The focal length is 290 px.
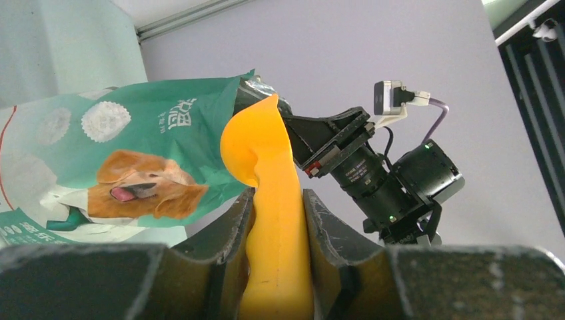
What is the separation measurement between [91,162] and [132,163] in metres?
0.048

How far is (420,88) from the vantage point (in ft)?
2.561

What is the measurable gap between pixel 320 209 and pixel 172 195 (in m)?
0.230

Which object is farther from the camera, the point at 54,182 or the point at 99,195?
the point at 99,195

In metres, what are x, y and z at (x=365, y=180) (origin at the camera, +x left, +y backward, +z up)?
(-0.099, -0.350, -0.024)

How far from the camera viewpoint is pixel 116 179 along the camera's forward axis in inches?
9.93

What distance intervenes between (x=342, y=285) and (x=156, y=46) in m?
1.006

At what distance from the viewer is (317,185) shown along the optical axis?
0.789 m

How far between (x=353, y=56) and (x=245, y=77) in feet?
2.031

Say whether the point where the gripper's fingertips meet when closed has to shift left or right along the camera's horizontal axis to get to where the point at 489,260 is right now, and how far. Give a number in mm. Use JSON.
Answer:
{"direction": "right", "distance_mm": 26}

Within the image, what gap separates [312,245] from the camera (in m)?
0.099

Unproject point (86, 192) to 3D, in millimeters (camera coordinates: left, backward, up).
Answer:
(189, -272, -31)

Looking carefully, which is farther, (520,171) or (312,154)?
(520,171)

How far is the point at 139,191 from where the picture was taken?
29.2cm

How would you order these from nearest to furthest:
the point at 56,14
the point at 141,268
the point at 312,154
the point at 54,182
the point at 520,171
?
1. the point at 141,268
2. the point at 54,182
3. the point at 312,154
4. the point at 56,14
5. the point at 520,171

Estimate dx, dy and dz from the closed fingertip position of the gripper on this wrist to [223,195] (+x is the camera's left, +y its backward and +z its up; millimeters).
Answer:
(64, -160, -18)

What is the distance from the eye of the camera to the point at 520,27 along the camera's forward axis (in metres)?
1.815

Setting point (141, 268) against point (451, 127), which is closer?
point (141, 268)

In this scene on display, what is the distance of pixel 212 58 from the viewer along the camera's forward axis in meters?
0.866

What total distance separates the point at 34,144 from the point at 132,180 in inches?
4.32

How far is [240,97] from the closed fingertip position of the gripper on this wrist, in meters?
0.145

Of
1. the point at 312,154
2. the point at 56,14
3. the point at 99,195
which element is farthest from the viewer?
the point at 56,14

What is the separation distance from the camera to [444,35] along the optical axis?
0.775 metres

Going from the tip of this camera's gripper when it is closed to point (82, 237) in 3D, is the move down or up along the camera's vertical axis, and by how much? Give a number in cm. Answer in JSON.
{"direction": "down", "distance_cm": 6.7}

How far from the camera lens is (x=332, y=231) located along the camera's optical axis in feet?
0.298

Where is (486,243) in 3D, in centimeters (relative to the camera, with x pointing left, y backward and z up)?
(-52.2, -73.4, -21.5)

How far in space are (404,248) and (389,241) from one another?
1.216 feet
